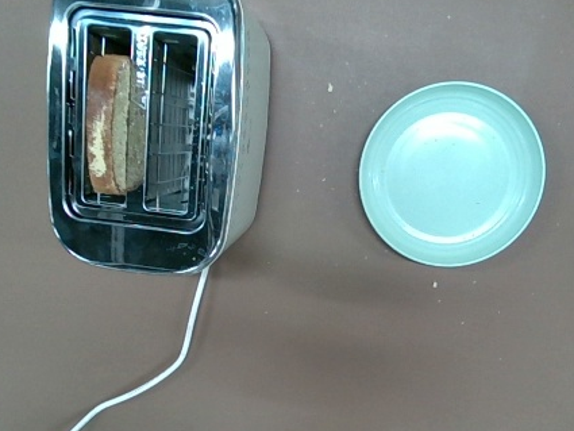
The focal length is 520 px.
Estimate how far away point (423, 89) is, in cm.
54.4
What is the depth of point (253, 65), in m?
0.45
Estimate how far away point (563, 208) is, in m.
0.59
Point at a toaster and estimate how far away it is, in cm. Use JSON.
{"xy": [249, 73], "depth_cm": 44.0}
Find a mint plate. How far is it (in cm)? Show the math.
Position in the image: (451, 172)
Opposite edges: (359, 174), (544, 174)
Size in the image = 544 - 359 = 185 px
True size ~ 19.7 cm
Distance = focal length * true size / size in the image = 520 * 19.7 / 185 = 55.4 cm
